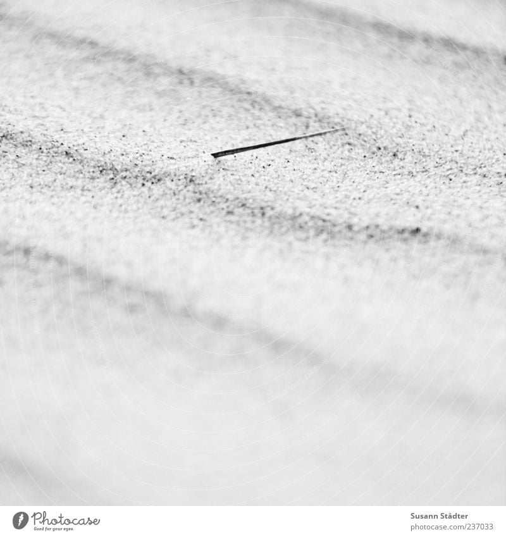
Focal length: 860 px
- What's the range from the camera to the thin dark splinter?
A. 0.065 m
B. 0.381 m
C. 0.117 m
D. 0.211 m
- B
